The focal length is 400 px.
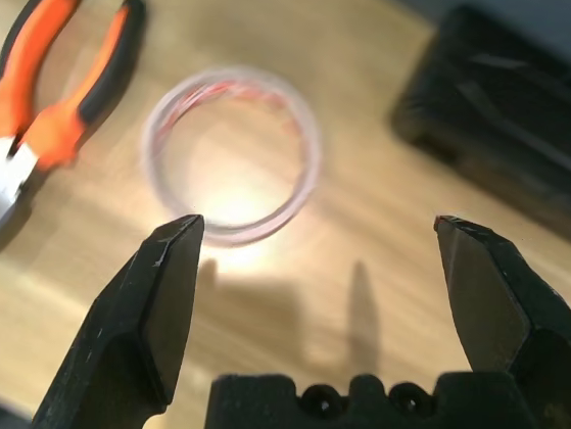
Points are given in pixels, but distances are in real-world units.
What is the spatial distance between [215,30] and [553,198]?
19.8 cm

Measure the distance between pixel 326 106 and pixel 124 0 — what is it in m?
0.123

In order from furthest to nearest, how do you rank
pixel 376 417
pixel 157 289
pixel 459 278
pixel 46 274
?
pixel 46 274, pixel 459 278, pixel 157 289, pixel 376 417

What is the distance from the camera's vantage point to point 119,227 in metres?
0.198

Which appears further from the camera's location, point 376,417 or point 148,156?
point 148,156

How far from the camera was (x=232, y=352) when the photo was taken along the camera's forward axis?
0.196m

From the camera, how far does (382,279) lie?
21.0cm

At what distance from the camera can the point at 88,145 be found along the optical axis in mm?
203

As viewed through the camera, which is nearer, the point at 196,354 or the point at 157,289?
the point at 157,289

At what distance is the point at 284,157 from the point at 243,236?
4.7 cm

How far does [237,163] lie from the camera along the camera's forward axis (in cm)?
21.0

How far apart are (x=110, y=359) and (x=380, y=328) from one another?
159mm

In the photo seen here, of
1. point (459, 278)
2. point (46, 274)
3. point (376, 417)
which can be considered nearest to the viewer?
point (376, 417)

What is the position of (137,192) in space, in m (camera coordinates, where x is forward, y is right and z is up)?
(0.202, -0.074, 0.011)

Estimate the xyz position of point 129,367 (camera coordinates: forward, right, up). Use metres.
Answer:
(0.077, -0.030, -0.029)

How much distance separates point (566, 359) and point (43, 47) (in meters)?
0.248

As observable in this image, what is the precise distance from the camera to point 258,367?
19.6 centimetres

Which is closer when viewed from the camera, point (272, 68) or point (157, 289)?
point (157, 289)

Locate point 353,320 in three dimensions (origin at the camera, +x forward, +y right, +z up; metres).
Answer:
(0.205, 0.035, -0.053)

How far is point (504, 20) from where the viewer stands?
0.684 ft

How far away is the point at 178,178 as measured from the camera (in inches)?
8.10

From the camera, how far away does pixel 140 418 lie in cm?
8.1

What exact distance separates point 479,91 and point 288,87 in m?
0.097
